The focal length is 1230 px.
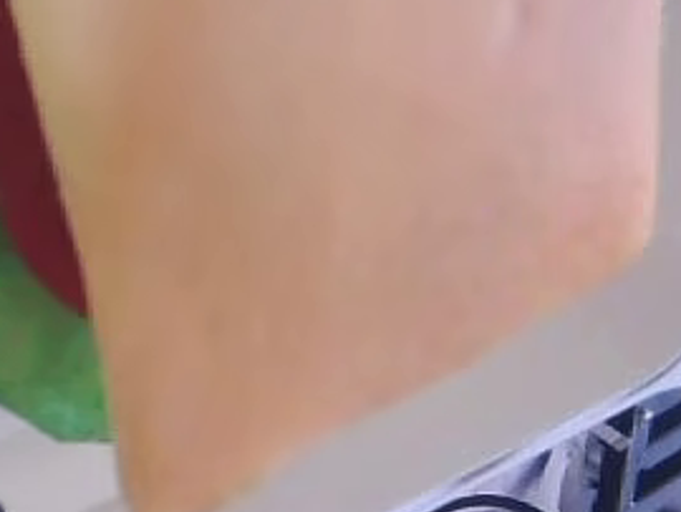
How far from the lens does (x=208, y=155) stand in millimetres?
119

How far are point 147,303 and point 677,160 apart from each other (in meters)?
0.163

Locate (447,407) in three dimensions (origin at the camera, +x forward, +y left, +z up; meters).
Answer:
(0.238, -0.021, -0.029)

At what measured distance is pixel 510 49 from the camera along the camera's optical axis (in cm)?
13.7

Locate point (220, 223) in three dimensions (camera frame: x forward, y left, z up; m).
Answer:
(0.123, 0.012, 0.003)

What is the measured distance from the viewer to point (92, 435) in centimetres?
16.2

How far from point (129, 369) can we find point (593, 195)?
0.065 meters

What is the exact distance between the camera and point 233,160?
12.1 cm

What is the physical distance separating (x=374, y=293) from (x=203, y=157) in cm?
2.9

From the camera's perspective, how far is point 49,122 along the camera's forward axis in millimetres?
109

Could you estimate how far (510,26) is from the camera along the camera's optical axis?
13.5 cm

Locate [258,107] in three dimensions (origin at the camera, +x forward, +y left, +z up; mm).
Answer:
(120, 8, 14)

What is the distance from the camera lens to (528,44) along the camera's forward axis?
0.138 metres

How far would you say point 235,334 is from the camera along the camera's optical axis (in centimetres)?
12.9

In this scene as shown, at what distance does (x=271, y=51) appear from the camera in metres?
0.118

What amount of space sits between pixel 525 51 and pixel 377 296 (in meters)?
0.032

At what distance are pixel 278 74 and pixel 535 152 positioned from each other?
0.128 feet

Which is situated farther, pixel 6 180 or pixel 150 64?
pixel 6 180
